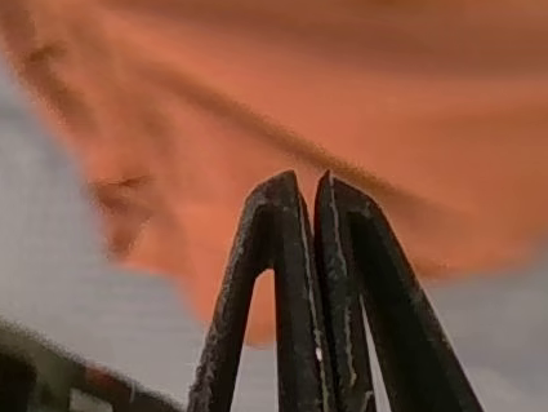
Query: Please report the distance between the lens and the spot at pixel (498, 371).
(A) 49 cm (B) 77 cm (C) 31 cm (D) 122 cm
Result: (C) 31 cm
Query: What is the distance between the camera and the shorts near (387, 9)?
(A) 37 cm (B) 15 cm (C) 24 cm (D) 58 cm
Result: (C) 24 cm
Query: Let me know the depth of the spot at pixel (435, 7).
(A) 43 cm (B) 23 cm
Result: (B) 23 cm
Query: For this image, is the spot at pixel (71, 127) less than 20 cm away from the camera?
(A) No (B) Yes
Result: (A) No
Query: What is the depth value of the spot at pixel (112, 21)?
(A) 24 cm (B) 11 cm (C) 16 cm (D) 7 cm
Result: (A) 24 cm
Query: Please compare the spot at pixel (195, 204) and the spot at pixel (35, 267) and say which is nearer to the camera.
(A) the spot at pixel (35, 267) (B) the spot at pixel (195, 204)
Result: (B) the spot at pixel (195, 204)
Query: Estimate how far from the lens the spot at pixel (63, 106) is.
(A) 63 cm (B) 135 cm (C) 30 cm
Result: (C) 30 cm
